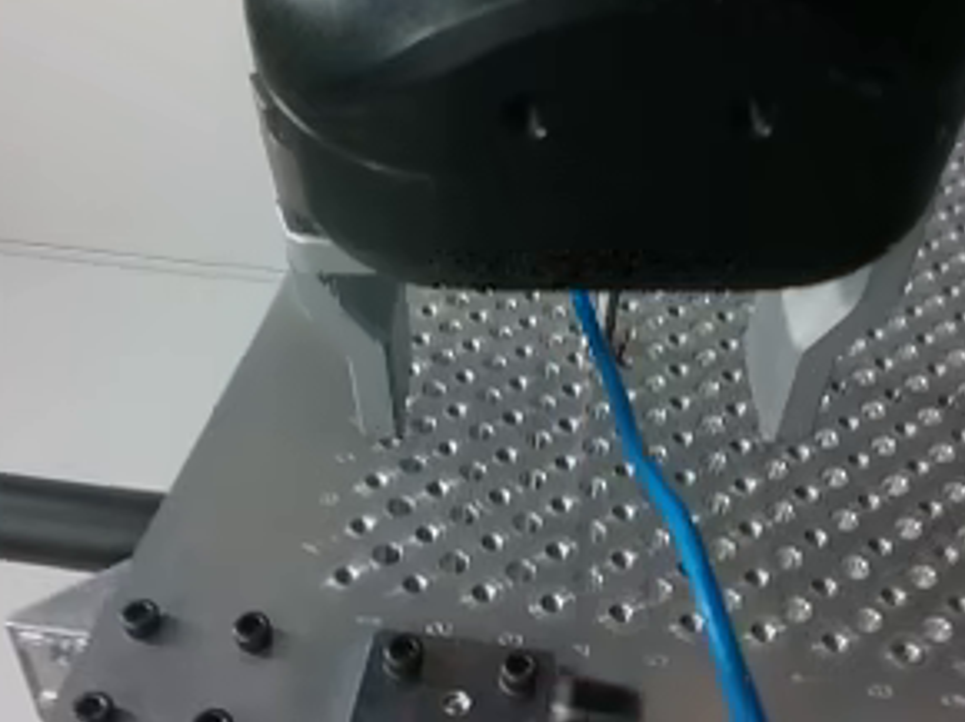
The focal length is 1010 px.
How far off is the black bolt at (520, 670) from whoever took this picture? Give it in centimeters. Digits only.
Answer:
26.7
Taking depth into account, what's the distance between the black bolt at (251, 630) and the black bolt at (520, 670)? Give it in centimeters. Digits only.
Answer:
7.4
